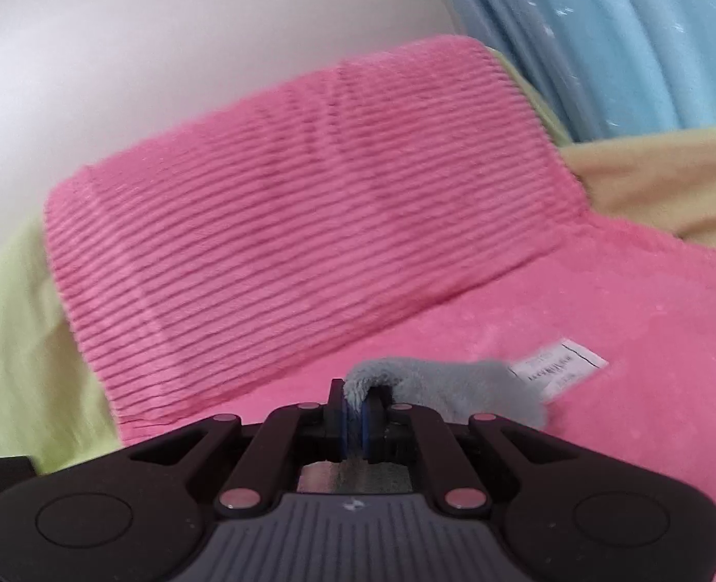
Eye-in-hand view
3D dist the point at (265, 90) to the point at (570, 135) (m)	0.635
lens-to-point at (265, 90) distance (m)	0.605
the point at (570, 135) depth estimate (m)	0.702
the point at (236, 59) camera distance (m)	0.763
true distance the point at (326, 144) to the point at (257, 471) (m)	0.591
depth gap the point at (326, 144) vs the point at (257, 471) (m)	0.525
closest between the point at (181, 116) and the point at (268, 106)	point at (268, 106)
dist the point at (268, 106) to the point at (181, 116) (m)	0.306
